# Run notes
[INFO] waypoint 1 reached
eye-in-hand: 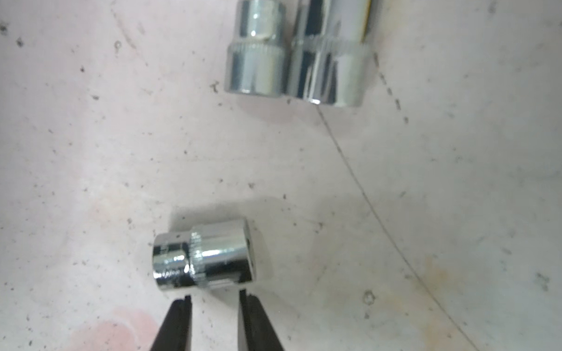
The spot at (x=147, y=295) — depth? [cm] ~11.0 centimeters
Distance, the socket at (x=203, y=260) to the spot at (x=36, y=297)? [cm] ~7.1 centimeters
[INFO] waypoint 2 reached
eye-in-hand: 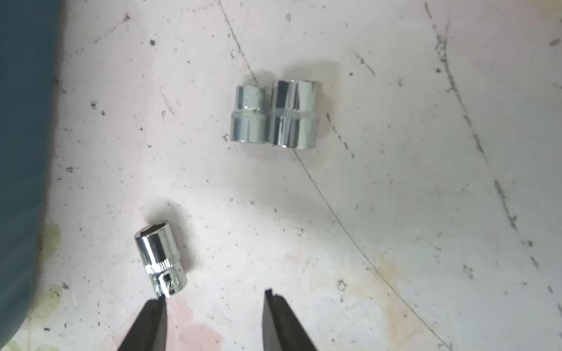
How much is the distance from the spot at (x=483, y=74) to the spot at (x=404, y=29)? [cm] ~3.4 centimeters
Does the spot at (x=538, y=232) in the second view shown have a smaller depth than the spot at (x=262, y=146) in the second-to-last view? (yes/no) no
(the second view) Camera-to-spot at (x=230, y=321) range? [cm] ~16.3 centimeters
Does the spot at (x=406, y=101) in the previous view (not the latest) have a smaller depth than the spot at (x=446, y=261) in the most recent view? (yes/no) yes
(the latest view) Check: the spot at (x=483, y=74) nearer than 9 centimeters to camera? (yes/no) no
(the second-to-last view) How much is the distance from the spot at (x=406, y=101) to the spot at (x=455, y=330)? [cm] ~7.4 centimeters
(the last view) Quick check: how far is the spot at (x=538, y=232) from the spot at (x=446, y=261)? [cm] ~3.5 centimeters
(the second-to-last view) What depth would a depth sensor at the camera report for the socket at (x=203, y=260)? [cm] ~9.6 centimeters
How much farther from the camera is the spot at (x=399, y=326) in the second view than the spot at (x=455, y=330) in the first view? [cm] 3.9 centimeters
